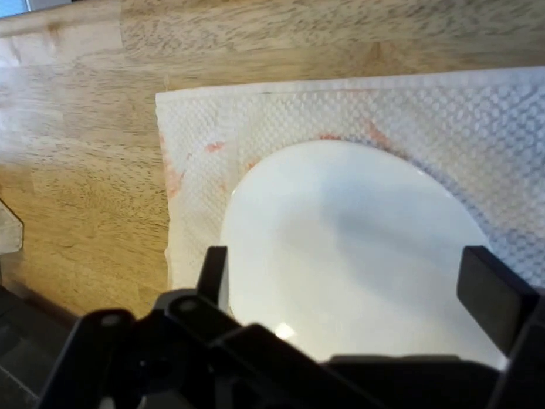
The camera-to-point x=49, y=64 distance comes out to 379 millimeters.
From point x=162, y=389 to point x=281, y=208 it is 165 millimeters.
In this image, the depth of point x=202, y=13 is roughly 270 millimeters.
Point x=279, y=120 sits 255 millimeters from the camera.
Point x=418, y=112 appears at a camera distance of 210 millimeters.
